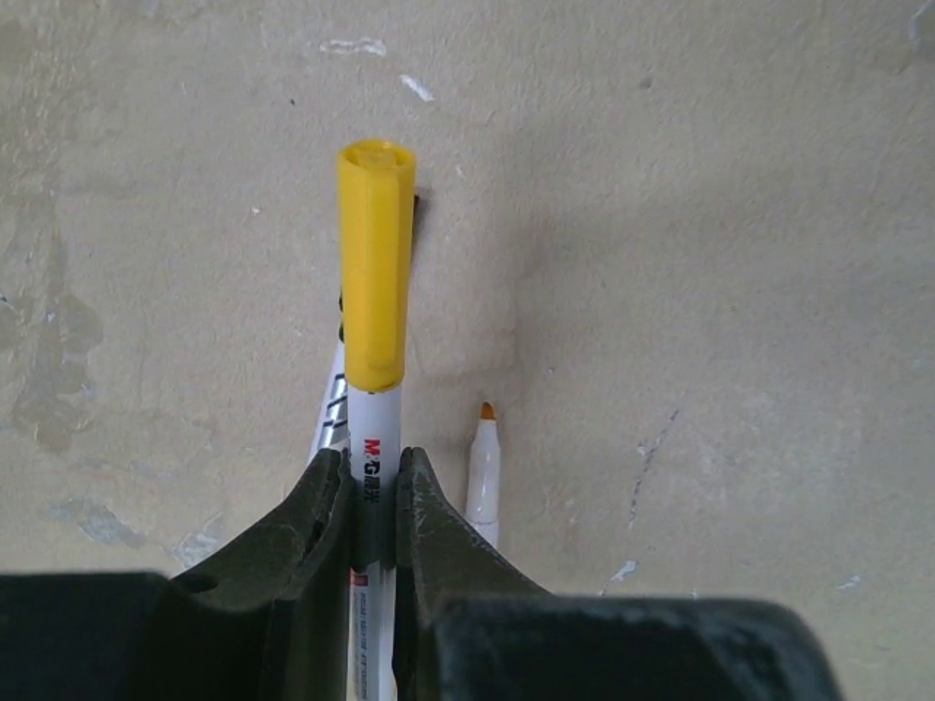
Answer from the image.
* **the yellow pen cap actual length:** 4 centimeters
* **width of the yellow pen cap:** 1 centimeter
